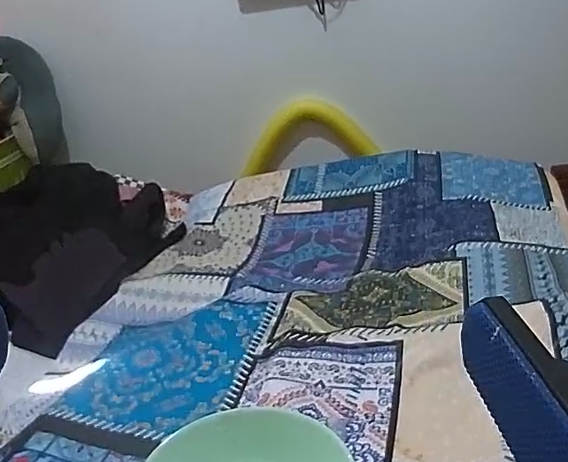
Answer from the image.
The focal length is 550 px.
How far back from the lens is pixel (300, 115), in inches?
Its depth is about 66.4 in.
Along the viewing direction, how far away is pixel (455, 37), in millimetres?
Approximately 1517 mm.
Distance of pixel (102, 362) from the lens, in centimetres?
I'd say 62.6 cm.
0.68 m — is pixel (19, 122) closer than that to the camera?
No.
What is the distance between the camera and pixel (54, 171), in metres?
Somewhere near 1.003 m.
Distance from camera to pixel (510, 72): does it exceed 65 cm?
Yes.
